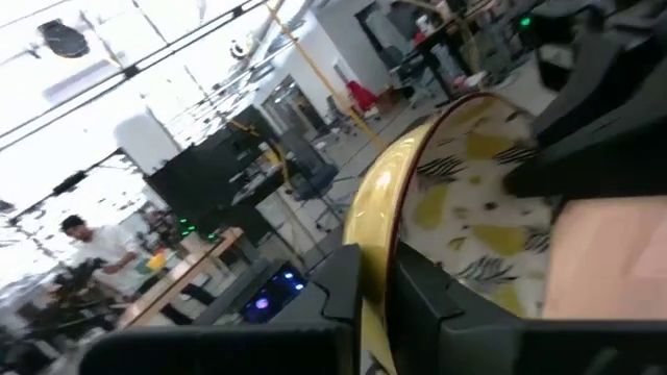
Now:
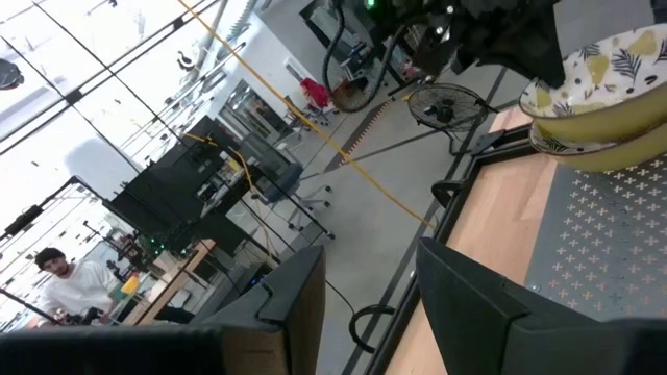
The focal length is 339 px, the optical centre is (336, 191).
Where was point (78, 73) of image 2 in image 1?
[138, 50]
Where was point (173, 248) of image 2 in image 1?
[201, 231]
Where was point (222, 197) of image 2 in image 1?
[256, 188]
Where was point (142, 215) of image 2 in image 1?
[176, 193]
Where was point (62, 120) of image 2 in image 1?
[117, 92]
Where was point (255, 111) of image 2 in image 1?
[297, 107]
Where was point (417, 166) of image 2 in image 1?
hidden
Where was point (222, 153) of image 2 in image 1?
[262, 144]
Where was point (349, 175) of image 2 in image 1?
hidden
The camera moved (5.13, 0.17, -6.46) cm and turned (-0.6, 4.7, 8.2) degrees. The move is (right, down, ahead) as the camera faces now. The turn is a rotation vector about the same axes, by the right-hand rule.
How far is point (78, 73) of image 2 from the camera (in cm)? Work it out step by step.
Same point in image 1: (138, 50)
Lens distortion: small
Without the rotation = (138, 50) rotated by (0.6, -4.7, -8.2) degrees = (78, 71)
Shift in y = 71 − 73 = -2 px, too small to triangulate
Depth ≈ 328.6 cm
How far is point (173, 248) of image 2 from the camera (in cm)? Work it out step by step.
Same point in image 1: (201, 231)
Lens distortion: small
Without the rotation = (201, 231) rotated by (0.6, -4.7, -8.2) degrees = (175, 250)
Shift in x = 175 − 173 = 2 px, too small to triangulate
Depth ≈ 267.7 cm
